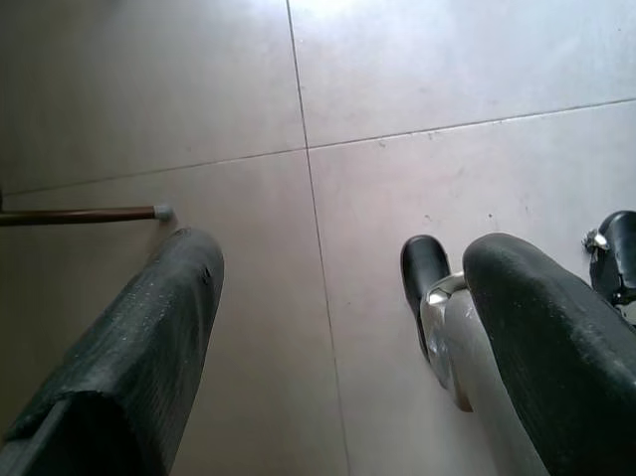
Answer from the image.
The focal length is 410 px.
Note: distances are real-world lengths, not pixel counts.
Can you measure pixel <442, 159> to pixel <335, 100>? 18.9 centimeters
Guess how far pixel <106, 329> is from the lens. 6.1 centimeters
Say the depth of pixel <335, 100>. 62.3 centimeters
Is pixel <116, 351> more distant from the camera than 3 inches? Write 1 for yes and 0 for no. 0
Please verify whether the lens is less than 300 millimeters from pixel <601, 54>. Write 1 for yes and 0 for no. 0
